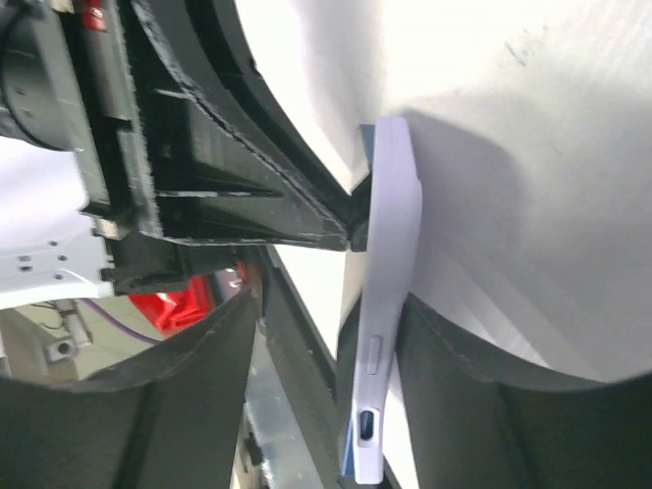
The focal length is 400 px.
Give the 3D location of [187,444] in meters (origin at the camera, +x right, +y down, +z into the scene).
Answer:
(-0.027, 0.038, 0.076)

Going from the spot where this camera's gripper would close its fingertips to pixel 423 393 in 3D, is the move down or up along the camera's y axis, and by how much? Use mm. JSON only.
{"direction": "down", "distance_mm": 20}

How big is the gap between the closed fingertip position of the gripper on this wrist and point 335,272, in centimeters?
10.3

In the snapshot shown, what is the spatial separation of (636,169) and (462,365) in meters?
0.061

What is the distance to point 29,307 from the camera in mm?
759

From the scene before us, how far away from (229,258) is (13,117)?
1.068 feet

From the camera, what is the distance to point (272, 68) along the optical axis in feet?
0.928

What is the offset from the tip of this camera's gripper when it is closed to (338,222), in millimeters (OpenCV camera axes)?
(6, -29, 14)

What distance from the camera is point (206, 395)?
8.7 cm

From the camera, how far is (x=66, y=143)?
159 millimetres

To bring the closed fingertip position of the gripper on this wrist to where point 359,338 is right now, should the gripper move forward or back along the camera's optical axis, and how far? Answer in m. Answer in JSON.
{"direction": "back", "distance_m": 0.020}

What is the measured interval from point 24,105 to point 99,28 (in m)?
0.054

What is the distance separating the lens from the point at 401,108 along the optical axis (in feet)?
0.526

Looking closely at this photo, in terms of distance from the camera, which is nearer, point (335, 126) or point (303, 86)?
point (335, 126)

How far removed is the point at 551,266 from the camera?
113 millimetres

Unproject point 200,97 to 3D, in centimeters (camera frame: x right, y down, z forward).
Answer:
(-4.3, -5.2, 13.4)

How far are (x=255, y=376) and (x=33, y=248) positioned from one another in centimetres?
38.5

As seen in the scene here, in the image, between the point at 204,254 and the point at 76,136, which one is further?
the point at 204,254

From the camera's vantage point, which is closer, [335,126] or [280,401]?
[335,126]

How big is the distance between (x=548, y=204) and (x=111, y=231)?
0.156m

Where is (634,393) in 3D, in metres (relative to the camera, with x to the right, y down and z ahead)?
(0.029, 0.014, 0.037)

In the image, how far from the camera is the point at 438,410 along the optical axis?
8.9cm

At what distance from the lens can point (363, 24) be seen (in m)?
0.173

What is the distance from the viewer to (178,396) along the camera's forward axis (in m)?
0.072

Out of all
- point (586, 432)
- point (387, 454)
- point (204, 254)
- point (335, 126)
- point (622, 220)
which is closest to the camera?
point (586, 432)

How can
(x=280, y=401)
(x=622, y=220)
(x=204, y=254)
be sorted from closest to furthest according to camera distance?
(x=622, y=220), (x=204, y=254), (x=280, y=401)

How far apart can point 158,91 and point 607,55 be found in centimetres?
13.1
